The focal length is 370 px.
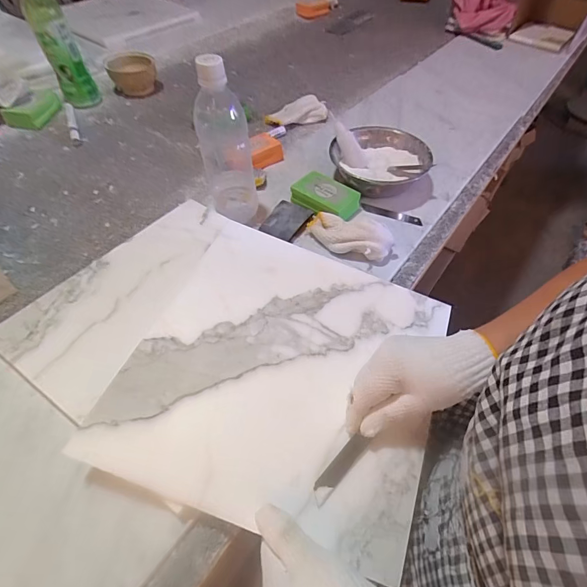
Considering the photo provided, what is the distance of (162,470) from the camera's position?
320 mm

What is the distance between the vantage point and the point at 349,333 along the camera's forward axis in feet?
1.33

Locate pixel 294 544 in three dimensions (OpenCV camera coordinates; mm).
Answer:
(1, 194, 271)

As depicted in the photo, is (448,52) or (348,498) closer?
(348,498)

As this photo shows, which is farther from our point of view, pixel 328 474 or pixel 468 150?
pixel 468 150

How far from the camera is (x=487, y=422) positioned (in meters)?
0.24

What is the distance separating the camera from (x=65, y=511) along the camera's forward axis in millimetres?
331

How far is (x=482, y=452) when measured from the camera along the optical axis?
235mm

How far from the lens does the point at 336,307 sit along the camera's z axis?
1.391 feet

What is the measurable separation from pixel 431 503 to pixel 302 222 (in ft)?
1.29

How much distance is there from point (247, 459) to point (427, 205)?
46.6 cm

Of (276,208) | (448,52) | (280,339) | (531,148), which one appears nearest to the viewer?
(280,339)

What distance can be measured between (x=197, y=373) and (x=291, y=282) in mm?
146

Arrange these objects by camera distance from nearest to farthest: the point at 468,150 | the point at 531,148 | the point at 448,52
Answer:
the point at 468,150
the point at 448,52
the point at 531,148

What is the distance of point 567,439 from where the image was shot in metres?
0.15

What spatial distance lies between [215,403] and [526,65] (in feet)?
3.73

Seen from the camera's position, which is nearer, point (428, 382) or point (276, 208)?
point (428, 382)

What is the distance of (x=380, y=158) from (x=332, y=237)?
219 mm

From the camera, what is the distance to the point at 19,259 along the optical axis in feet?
1.80

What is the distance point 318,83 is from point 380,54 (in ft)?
0.85

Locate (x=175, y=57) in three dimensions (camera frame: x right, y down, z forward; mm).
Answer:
(-280, -569, 965)

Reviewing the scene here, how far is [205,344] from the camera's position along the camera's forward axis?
1.262 feet

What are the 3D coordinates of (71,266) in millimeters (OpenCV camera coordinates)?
(-297, -33, 534)
